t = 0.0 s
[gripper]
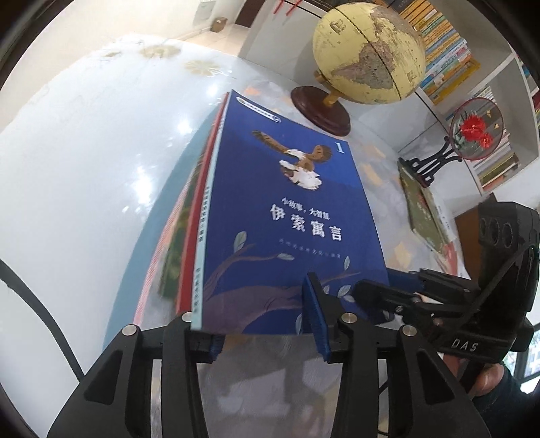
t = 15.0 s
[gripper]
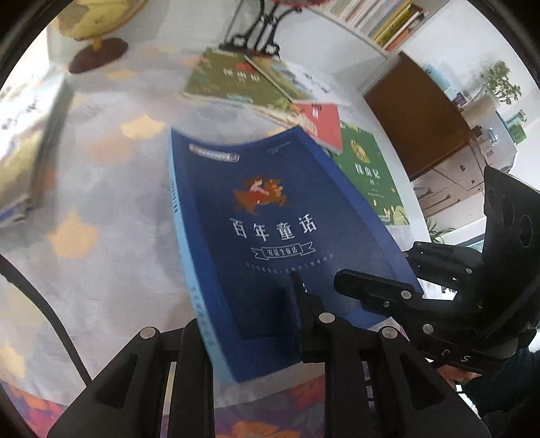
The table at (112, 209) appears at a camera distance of 0.15 meters.
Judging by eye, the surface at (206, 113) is 0.23 meters from the camera.
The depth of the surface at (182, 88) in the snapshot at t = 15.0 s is 0.23 meters.
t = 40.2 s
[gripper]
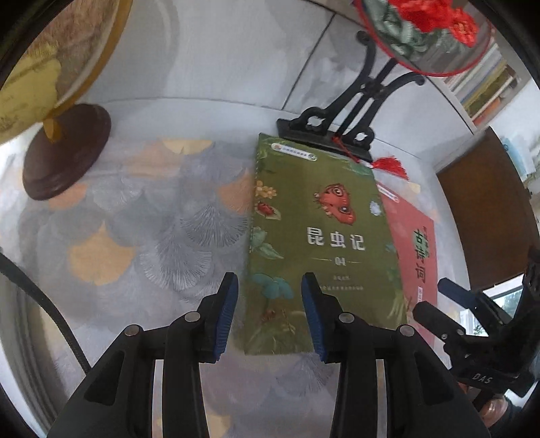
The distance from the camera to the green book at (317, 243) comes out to 0.18 meters.
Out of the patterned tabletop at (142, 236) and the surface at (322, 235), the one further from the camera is the surface at (322, 235).
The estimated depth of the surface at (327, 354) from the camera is 0.06 meters.
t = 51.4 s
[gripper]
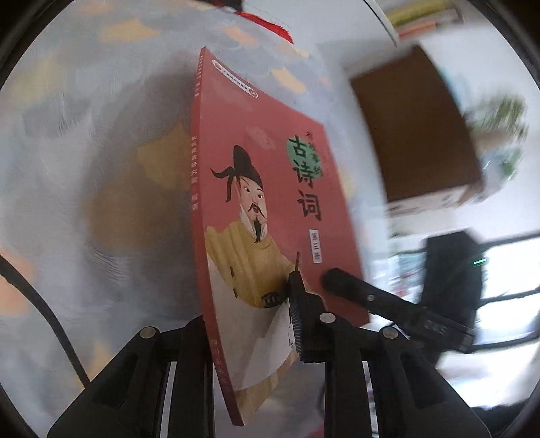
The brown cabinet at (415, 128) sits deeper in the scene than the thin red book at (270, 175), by 0.21 meters.
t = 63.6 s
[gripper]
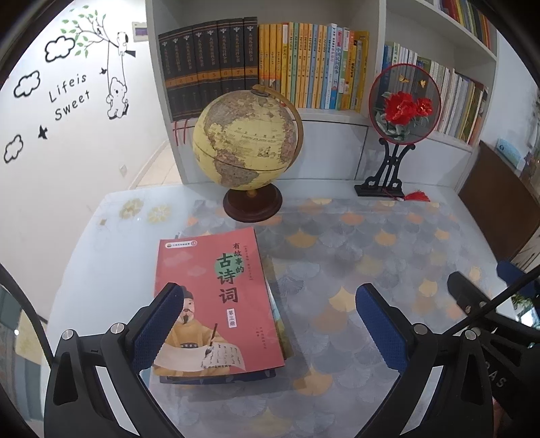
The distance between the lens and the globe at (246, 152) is 0.29 meters.
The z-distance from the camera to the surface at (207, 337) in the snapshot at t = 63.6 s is 0.23 meters.
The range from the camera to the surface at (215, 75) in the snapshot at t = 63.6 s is 0.36 meters.
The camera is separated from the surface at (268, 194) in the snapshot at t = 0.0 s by 0.15 meters.
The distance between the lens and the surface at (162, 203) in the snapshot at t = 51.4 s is 0.10 meters.
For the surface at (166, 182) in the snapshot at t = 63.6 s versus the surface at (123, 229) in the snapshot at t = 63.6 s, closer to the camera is the surface at (123, 229) in the snapshot at t = 63.6 s.
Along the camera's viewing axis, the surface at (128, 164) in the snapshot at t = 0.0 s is 0.16 meters out.
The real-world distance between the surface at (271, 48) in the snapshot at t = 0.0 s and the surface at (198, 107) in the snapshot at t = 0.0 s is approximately 0.26 meters.
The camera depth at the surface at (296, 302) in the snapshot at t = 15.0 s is 0.09 meters.
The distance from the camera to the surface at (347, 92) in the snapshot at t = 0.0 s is 0.26 meters.
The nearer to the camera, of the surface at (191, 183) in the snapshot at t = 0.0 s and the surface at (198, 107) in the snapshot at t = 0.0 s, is the surface at (191, 183) in the snapshot at t = 0.0 s.
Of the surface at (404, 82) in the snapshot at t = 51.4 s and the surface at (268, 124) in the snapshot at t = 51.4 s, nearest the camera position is the surface at (268, 124) in the snapshot at t = 51.4 s.
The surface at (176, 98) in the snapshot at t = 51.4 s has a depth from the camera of 0.11 meters.
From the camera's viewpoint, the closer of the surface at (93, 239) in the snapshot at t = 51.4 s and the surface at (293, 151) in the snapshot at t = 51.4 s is the surface at (93, 239) in the snapshot at t = 51.4 s.
